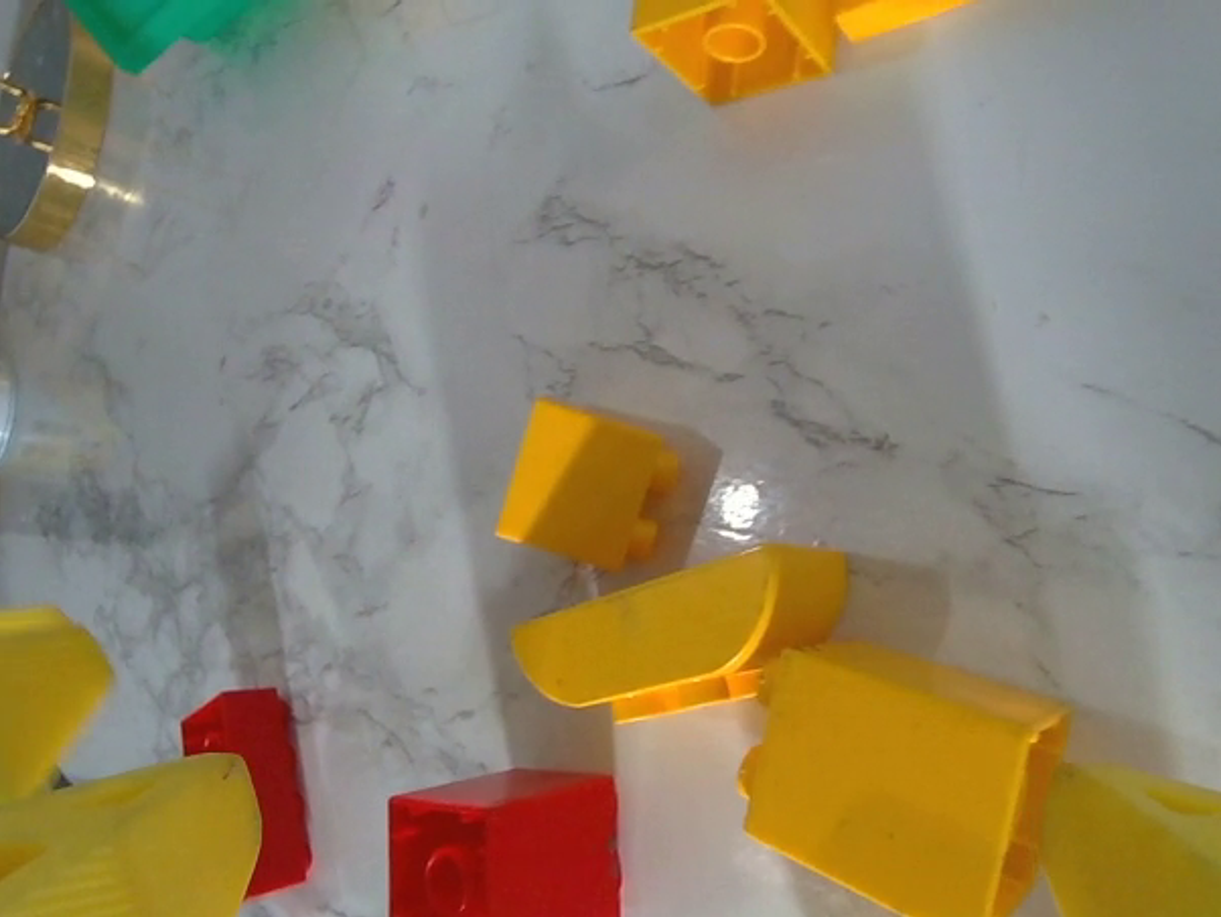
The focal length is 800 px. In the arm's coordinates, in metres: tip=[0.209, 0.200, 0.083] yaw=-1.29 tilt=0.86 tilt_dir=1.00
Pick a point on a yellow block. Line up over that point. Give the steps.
Yellow block: pixel (899, 812)
Going straight down, the gripper lands at: (806, 761)
Error right in the image ≈ 0.014 m
Error up in the image ≈ -0.006 m
Image right, in the arm's axes = (cos(yaw), sin(yaw)) = (cos(-1.29), sin(-1.29)) = (0.277, -0.961)
Image up, in the arm's axes = (-sin(yaw), cos(yaw)) = (0.961, 0.277)
Move = error right × image right + error up × image up = 0.014 × (0.277, -0.961) + (-0.006) × (0.961, 0.277) = (-0.002, -0.015) m
Goal = tip + move = (0.209, 0.200) + (-0.002, -0.015) = (0.207, 0.185) m
Distance to move = √((-0.002)² + (-0.015)²) = 0.015 m
Lined up already (within 0.02 m)? 0.015 < 0.02, so yes
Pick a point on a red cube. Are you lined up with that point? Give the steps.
Red cube: pixel (504, 869)
Going straight down, the gripper lands at: (806, 761)
Error right in the image ≈ -0.061 m
Error up in the image ≈ -0.025 m
Image right, in the arm's axes = (cos(yaw), sin(yaw)) = (cos(-1.29), sin(-1.29)) = (0.277, -0.961)
Image up, in the arm's axes = (-sin(yaw), cos(yaw)) = (0.961, 0.277)
Move = error right × image right + error up × image up = -0.061 × (0.277, -0.961) + (-0.025) × (0.961, 0.277) = (-0.041, 0.052) m
Goal = tip + move = (0.209, 0.200) + (-0.041, 0.052) = (0.168, 0.252) m
Distance to move = √((-0.041)² + 0.052²) = 0.066 m
Lined up (within 0.02 m)? 0.066 ≥ 0.02, so no
